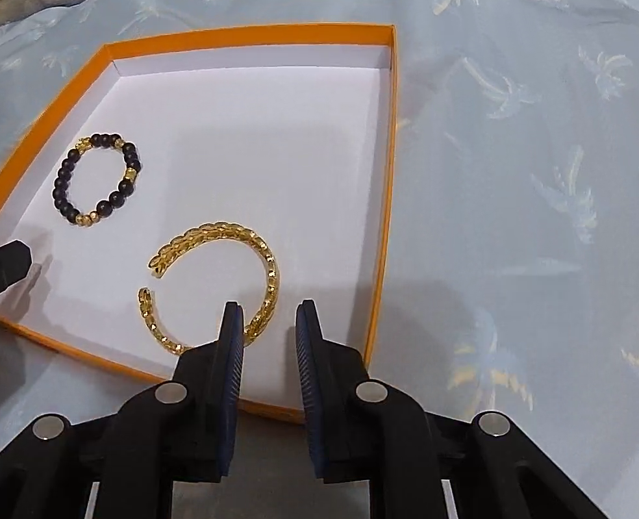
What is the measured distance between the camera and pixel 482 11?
220mm

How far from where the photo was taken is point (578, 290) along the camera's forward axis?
0.143 meters

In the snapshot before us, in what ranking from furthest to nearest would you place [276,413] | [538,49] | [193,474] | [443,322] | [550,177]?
[538,49] > [550,177] > [443,322] > [276,413] > [193,474]

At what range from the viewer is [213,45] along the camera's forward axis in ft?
0.722

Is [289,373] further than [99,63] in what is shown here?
No

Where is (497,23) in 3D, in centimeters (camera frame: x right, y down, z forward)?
(12.5, -15.2, 21.6)

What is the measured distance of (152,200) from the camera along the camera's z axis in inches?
7.30

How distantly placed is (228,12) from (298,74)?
9.8cm

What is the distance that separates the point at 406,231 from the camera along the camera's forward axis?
0.548 feet

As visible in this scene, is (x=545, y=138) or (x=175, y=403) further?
(x=545, y=138)

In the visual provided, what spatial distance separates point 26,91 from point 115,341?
0.882 ft

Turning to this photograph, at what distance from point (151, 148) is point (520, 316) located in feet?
0.658

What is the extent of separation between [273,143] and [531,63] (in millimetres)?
168

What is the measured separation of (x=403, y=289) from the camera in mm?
154

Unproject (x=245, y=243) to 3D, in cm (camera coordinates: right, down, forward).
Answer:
(-3.1, -0.6, 16.9)

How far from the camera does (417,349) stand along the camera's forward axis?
14.1 cm

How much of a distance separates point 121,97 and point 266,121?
0.374ft

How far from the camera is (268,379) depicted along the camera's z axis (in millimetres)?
139

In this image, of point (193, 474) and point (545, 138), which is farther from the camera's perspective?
point (545, 138)

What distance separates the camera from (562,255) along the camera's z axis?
15.3 cm

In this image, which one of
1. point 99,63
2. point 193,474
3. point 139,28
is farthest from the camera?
point 139,28

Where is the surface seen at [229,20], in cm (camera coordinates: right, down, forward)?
(-6.2, -17.4, 25.2)

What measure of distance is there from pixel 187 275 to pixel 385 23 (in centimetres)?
19.9
